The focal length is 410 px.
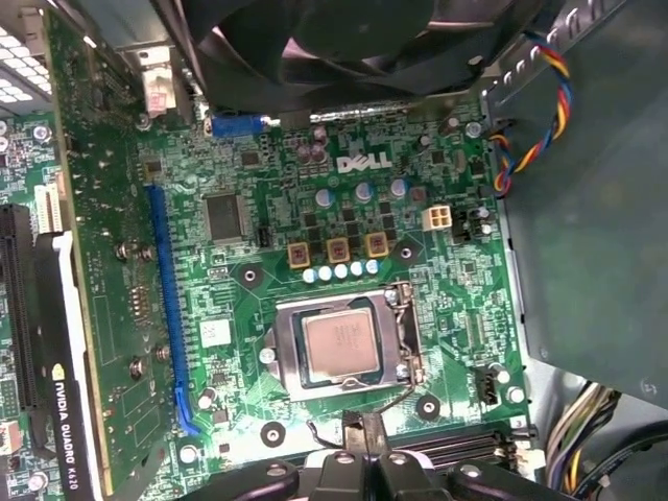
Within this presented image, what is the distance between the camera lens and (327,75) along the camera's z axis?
0.141 metres

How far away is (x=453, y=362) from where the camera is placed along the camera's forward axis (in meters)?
0.201

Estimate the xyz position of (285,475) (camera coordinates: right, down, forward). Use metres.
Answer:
(-0.011, 0.049, 0.092)

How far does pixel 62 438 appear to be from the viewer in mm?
119

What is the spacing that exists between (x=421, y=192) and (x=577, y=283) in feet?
0.255

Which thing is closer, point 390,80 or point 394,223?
point 390,80

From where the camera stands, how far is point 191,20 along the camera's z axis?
10.0 cm

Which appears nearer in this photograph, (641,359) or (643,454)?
(641,359)

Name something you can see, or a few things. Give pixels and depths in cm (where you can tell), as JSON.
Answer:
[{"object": "thin wire lever", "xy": [404, 396]}, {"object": "black fan", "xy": [314, 42], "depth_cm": 10.6}, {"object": "graphics card", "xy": [63, 366], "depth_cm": 12.0}, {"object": "cpu", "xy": [340, 344], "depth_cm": 19.1}, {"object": "green motherboard", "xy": [271, 188], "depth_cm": 19.7}]

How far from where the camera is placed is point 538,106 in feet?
0.575

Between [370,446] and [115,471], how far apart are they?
76 millimetres

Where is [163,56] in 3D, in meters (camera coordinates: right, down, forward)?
(-0.069, -0.080, 0.164)

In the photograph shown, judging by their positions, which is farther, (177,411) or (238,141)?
(238,141)

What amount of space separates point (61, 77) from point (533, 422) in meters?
0.250

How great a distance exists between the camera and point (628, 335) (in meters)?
0.144

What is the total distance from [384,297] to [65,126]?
141mm

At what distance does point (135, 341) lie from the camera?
14.5 cm

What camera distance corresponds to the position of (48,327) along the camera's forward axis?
12.0 centimetres
